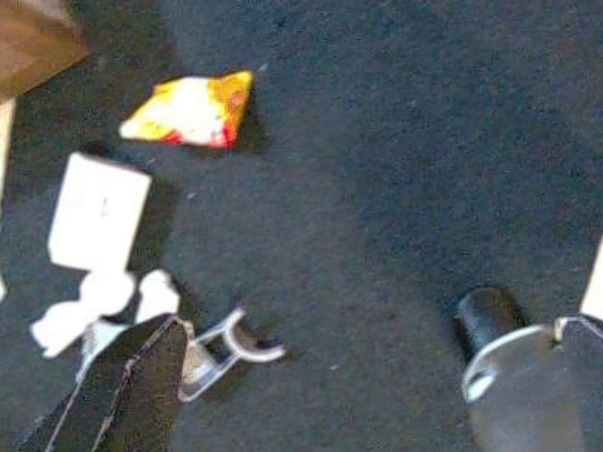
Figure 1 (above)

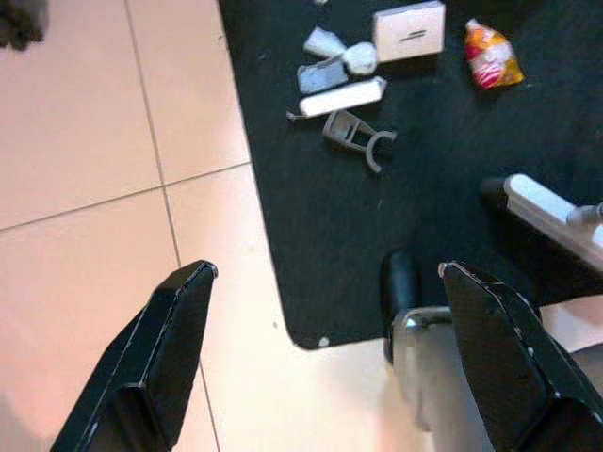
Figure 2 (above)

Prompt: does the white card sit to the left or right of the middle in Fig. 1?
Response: Left

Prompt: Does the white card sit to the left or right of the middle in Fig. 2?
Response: Right

